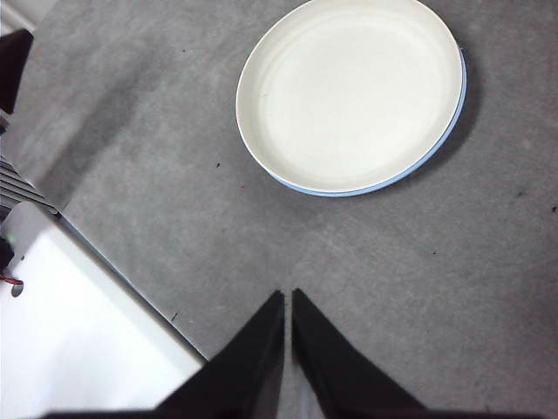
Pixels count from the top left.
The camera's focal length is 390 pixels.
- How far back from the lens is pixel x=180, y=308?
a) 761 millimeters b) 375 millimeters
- b
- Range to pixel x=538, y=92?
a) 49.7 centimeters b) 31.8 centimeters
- b
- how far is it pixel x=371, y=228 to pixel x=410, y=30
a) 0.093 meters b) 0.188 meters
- b
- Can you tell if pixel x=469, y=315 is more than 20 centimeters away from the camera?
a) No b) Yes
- b
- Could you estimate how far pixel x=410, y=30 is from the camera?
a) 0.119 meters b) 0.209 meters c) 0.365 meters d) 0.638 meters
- c
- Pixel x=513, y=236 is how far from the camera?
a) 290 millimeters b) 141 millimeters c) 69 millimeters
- a
